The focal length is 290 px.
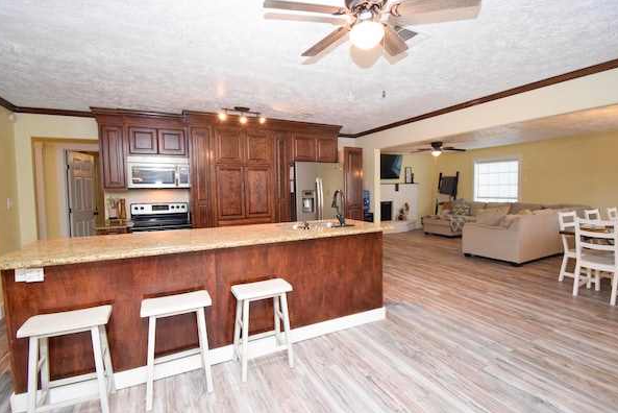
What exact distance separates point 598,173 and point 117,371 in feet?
28.7

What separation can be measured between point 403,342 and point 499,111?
3024mm

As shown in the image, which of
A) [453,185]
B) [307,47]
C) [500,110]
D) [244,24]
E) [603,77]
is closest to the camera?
[244,24]

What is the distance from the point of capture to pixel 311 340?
8.56 ft

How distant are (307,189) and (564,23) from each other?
3.53 m

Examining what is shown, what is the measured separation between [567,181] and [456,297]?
5471mm

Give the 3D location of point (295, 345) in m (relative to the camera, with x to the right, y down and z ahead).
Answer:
(-0.12, 1.22, 2.53)

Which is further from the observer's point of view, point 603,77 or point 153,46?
point 603,77

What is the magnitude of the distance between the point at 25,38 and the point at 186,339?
2502 millimetres

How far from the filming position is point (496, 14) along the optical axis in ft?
6.23

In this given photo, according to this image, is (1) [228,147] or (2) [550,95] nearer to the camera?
(2) [550,95]

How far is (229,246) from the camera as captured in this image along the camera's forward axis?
7.14ft

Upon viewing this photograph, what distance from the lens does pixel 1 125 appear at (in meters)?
3.41

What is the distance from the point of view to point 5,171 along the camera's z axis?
344 cm

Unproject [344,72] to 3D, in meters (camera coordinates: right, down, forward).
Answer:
(0.35, -1.32, 2.81)

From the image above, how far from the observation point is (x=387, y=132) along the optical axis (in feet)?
17.5

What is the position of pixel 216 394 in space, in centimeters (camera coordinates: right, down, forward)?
(-62, 126, 194)

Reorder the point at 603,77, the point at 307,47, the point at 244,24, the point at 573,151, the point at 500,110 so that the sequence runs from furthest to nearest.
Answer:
the point at 573,151
the point at 500,110
the point at 603,77
the point at 307,47
the point at 244,24

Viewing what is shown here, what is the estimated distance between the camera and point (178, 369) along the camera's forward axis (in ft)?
7.08

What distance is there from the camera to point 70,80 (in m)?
2.87

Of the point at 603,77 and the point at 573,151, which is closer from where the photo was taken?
the point at 603,77

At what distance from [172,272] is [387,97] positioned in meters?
3.10

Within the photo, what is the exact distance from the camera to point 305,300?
8.67ft
